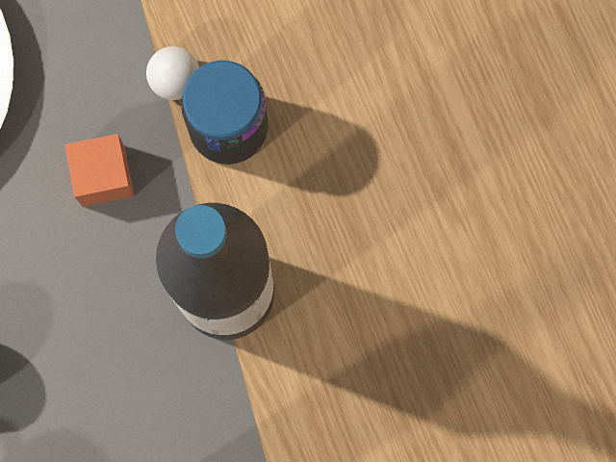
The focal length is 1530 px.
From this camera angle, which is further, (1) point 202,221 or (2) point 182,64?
(2) point 182,64

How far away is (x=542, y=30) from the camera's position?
1252 mm

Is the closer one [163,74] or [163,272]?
[163,272]

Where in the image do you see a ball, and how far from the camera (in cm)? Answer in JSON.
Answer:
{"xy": [170, 71], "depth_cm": 120.2}

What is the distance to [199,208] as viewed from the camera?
3.022ft

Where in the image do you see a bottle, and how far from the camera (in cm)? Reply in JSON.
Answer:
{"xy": [217, 269], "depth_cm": 98.1}

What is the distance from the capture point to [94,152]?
119.1 centimetres

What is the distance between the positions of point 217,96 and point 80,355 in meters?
0.237

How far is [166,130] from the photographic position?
1238 mm

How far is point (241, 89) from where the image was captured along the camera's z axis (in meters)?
1.146

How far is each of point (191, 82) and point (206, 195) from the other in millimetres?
117

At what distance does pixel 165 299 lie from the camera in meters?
1.215

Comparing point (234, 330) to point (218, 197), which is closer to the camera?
point (234, 330)

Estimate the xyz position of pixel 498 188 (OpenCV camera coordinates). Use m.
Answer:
(0.153, -0.034, 1.230)

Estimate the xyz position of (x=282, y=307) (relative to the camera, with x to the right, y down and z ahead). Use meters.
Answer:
(-0.020, 0.061, 1.214)

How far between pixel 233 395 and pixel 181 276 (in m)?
0.227

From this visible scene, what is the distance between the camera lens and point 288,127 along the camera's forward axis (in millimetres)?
1238

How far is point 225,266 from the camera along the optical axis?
3.225ft

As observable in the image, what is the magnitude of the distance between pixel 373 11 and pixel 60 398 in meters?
0.403
